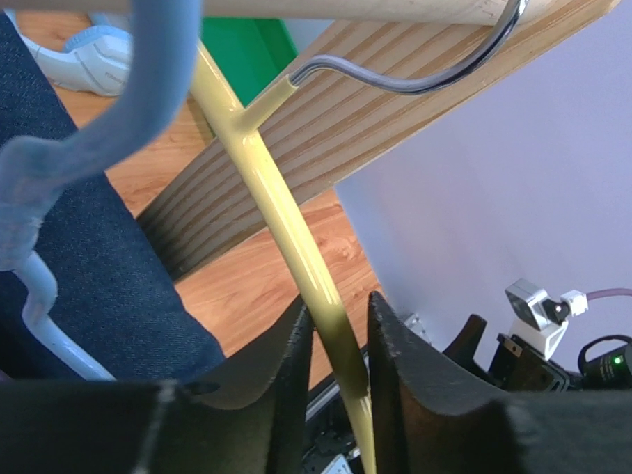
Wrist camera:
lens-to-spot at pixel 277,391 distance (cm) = 8
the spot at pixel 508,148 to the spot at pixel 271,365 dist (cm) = 72
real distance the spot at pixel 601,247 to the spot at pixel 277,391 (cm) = 74
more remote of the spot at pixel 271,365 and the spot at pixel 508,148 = spot at pixel 508,148
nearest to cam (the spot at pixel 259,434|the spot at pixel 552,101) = spot at pixel 259,434
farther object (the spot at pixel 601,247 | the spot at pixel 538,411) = spot at pixel 601,247
